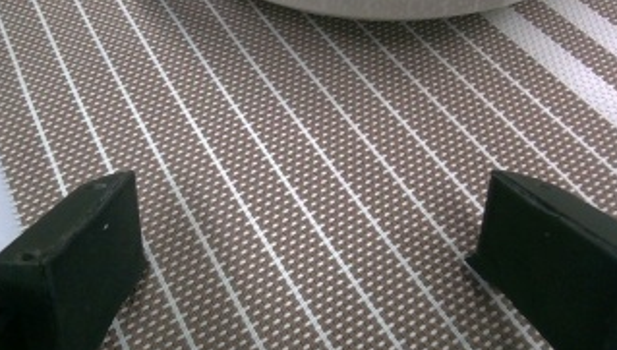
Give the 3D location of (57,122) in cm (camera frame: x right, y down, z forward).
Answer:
(-7.2, -1.5, 11.4)

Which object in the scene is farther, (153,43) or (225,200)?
(153,43)

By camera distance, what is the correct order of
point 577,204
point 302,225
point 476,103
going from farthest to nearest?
point 476,103 > point 302,225 > point 577,204

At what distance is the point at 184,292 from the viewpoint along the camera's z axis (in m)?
0.095

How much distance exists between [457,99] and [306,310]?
0.076m

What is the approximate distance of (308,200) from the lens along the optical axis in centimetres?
10.9

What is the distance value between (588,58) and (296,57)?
0.301 feet

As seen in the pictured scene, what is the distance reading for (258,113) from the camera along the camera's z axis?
0.395 ft

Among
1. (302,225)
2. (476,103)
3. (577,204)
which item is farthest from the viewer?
(476,103)

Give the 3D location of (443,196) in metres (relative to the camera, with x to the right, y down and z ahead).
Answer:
(0.035, 0.005, 0.112)

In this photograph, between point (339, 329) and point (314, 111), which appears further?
point (314, 111)

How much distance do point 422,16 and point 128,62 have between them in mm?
87

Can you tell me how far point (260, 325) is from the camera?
93 mm

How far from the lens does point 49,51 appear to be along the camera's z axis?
0.417ft

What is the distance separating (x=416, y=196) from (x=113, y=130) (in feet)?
0.279

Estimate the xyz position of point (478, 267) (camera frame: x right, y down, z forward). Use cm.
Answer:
(4.0, 2.2, 10.3)

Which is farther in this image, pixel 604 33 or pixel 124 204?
pixel 604 33

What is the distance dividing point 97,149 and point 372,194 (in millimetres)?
75

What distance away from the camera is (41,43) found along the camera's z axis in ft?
0.423

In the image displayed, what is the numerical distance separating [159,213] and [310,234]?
1.51 inches

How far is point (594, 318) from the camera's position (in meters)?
0.067

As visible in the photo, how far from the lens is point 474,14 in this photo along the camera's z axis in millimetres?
145

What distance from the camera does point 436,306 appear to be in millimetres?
99
